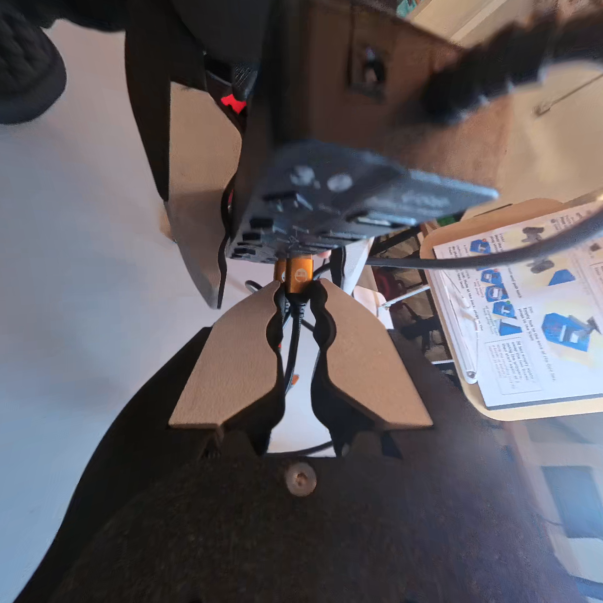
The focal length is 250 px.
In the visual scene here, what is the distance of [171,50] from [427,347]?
3.02 meters

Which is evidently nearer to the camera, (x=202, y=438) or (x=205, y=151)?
(x=202, y=438)

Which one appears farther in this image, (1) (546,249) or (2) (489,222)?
(2) (489,222)

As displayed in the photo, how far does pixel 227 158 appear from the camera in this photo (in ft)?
0.33

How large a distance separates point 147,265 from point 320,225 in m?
0.23

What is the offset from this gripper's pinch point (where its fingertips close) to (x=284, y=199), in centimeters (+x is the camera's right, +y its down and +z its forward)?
(-0.3, -1.6, -8.5)

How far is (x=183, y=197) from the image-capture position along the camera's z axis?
0.10 meters

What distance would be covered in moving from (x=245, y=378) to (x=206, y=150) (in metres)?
0.09

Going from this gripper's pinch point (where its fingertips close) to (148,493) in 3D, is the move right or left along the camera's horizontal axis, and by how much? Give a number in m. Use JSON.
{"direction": "left", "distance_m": 0.028}

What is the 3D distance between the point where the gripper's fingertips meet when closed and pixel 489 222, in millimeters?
473

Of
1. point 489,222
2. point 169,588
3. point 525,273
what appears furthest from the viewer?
point 489,222

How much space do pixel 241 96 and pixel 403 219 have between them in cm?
8.3

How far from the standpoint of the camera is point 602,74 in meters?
3.17

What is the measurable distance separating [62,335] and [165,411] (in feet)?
0.59

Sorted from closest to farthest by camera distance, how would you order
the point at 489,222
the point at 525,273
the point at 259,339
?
the point at 259,339, the point at 525,273, the point at 489,222

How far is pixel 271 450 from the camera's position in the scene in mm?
278

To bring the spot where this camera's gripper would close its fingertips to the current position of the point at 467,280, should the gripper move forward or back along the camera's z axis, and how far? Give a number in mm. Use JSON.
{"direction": "forward", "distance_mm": 298}

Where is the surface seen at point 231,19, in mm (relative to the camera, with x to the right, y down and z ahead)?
(-23, -93, 83)

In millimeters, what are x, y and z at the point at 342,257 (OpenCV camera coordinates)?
(21, -23, 128)

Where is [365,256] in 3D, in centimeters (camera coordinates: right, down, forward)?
(3.4, -2.4, 13.4)

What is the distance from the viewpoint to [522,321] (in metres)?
0.41

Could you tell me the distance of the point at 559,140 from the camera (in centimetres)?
337.8

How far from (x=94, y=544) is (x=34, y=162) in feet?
0.93

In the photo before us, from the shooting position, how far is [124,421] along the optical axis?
0.209 ft

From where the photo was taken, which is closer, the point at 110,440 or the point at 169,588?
the point at 169,588

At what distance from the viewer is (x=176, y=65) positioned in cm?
8.7

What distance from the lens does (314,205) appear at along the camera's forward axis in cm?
6.2
